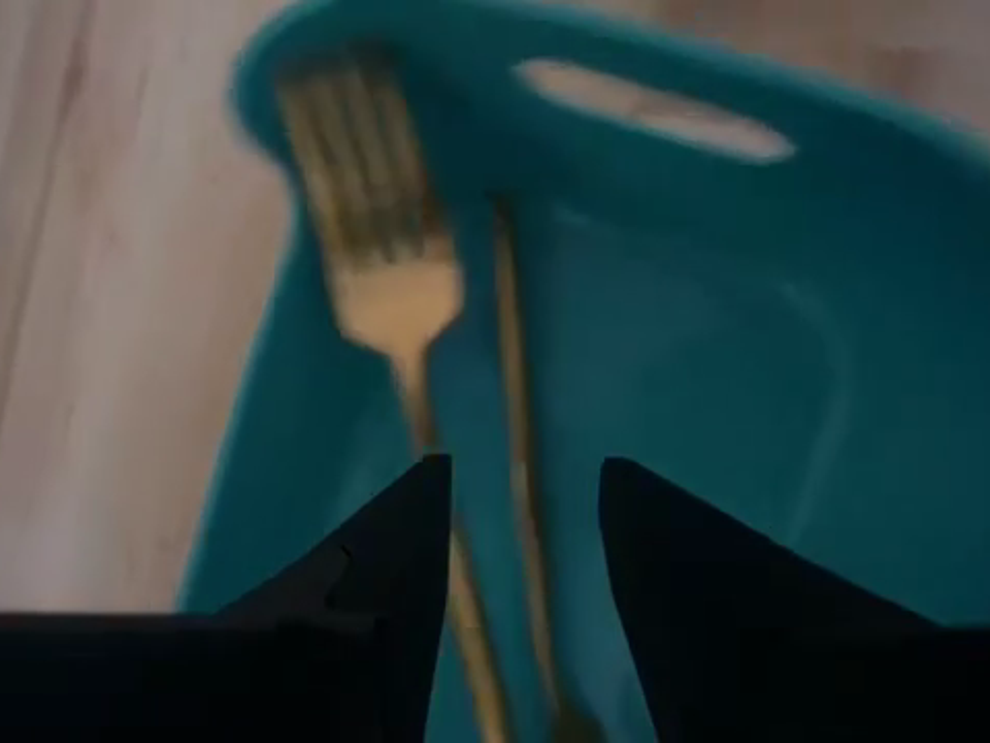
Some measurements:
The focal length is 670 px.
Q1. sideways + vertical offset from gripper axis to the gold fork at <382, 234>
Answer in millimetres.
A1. 29 mm to the left / 37 mm up

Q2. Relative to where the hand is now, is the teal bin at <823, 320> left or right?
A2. Right

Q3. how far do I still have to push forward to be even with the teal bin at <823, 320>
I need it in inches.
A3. Around 2.2 in

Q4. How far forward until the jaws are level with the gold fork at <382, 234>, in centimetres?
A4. Around 3.8 cm

